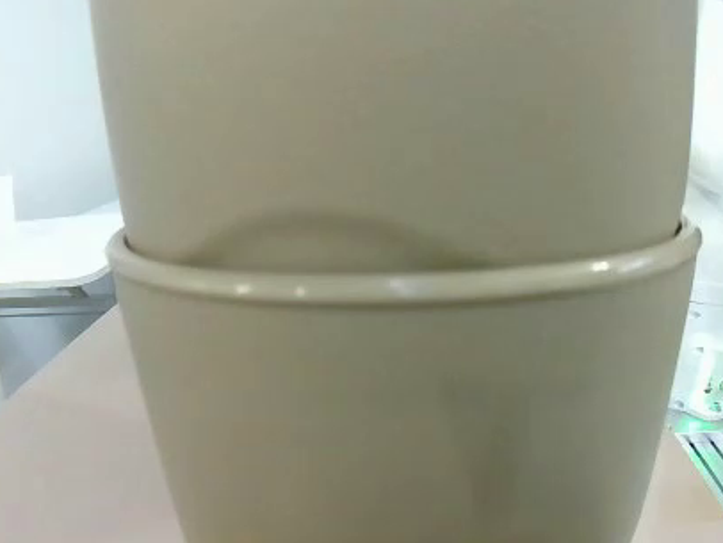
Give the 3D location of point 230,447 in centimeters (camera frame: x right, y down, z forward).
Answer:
(-1.5, 2.0, 7.0)

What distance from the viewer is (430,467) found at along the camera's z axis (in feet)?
0.215

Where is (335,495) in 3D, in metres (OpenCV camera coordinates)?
(-0.003, 0.024, 0.068)

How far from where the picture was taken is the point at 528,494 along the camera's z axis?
68 mm

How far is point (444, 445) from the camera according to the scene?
65mm

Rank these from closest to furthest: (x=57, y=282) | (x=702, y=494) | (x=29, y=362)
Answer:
(x=702, y=494)
(x=57, y=282)
(x=29, y=362)

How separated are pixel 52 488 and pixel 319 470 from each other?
0.442 m

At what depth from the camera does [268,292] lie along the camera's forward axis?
0.062m

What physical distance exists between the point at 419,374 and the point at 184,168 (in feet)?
0.102

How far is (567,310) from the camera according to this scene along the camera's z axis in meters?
0.062

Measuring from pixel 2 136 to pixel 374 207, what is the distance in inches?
89.37

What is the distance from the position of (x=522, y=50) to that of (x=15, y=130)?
2343mm

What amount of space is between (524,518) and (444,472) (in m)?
0.013

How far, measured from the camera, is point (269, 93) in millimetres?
57

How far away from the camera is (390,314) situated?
0.060m

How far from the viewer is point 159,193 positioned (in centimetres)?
6.5

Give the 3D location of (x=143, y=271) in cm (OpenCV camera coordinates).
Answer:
(-2.4, 0.0, 6.9)

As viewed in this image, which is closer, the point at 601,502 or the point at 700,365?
the point at 601,502

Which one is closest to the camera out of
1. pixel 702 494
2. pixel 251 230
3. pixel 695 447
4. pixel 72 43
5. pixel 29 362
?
pixel 251 230

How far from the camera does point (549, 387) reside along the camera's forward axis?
0.210 feet

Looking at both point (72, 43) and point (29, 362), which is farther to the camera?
point (72, 43)
